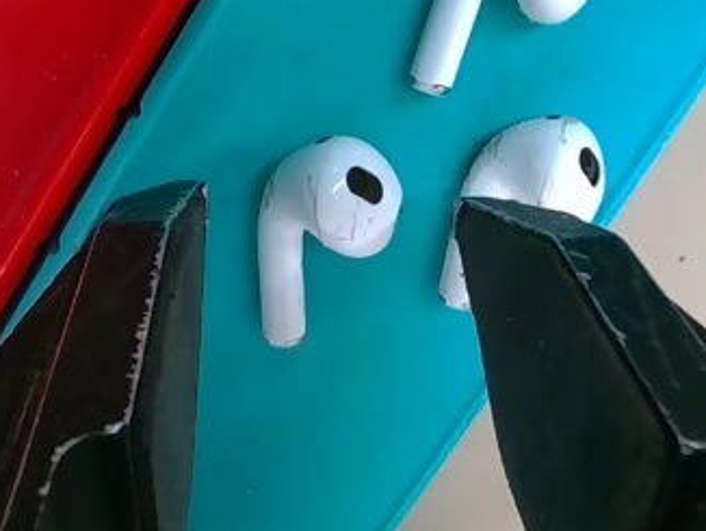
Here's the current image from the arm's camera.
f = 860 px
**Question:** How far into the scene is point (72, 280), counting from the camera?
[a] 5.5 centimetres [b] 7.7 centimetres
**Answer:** [b] 7.7 centimetres

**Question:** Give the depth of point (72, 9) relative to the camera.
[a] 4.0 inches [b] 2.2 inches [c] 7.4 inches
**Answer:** [a] 4.0 inches

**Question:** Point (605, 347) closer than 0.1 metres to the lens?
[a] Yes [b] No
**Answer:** [a] Yes

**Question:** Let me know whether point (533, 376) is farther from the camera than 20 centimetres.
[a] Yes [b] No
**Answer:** [b] No

